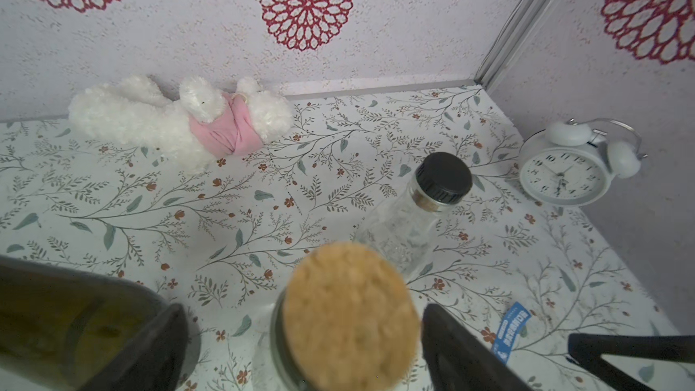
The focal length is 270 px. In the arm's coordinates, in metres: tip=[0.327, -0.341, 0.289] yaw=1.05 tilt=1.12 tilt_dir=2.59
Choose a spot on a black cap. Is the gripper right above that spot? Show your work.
Black cap: pixel (442, 174)
Spot straight below the gripper: (290, 363)
Offset right in the picture ≈ 0.081 m
Offset up in the picture ≈ 0.075 m
Picture right, in the arm's axes = (cos(yaw), sin(yaw)) = (cos(1.05), sin(1.05)) = (0.498, 0.867)
Picture up, in the arm's axes = (-sin(yaw), cos(yaw)) = (-0.867, 0.498)
Move = offset right × picture right + offset up × picture up = 0.081 × (0.498, 0.867) + 0.075 × (-0.867, 0.498) = (-0.025, 0.108) m
Goal = tip + move = (0.327, -0.341) + (-0.025, 0.108) = (0.302, -0.233) m
Distance to move = √((-0.025)² + 0.108²) = 0.111 m
Lined up (within 0.02 m)? 0.111 ≥ 0.02, so no
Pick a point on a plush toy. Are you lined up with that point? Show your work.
Plush toy: pixel (203, 127)
Spot straight below the gripper: (290, 363)
Offset right in the picture ≈ -0.136 m
Offset up in the picture ≈ 0.254 m
Picture right, in the arm's axes = (cos(yaw), sin(yaw)) = (cos(1.05), sin(1.05)) = (0.498, 0.867)
Picture up, in the arm's axes = (-sin(yaw), cos(yaw)) = (-0.867, 0.498)
Move = offset right × picture right + offset up × picture up = -0.136 × (0.498, 0.867) + 0.254 × (-0.867, 0.498) = (-0.288, 0.009) m
Goal = tip + move = (0.327, -0.341) + (-0.288, 0.009) = (0.039, -0.332) m
Distance to move = √((-0.288)² + 0.009²) = 0.288 m
Lined up (within 0.02 m)? 0.288 ≥ 0.02, so no
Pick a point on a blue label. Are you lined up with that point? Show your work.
Blue label: pixel (517, 315)
Spot straight below the gripper: (290, 363)
Offset right in the picture ≈ 0.299 m
Offset up in the picture ≈ 0.051 m
Picture right, in the arm's axes = (cos(yaw), sin(yaw)) = (cos(1.05), sin(1.05)) = (0.498, 0.867)
Picture up, in the arm's axes = (-sin(yaw), cos(yaw)) = (-0.867, 0.498)
Move = offset right × picture right + offset up × picture up = 0.299 × (0.498, 0.867) + 0.051 × (-0.867, 0.498) = (0.105, 0.285) m
Goal = tip + move = (0.327, -0.341) + (0.105, 0.285) = (0.432, -0.056) m
Distance to move = √(0.105² + 0.285²) = 0.304 m
Lined up (within 0.02 m)? 0.304 ≥ 0.02, so no
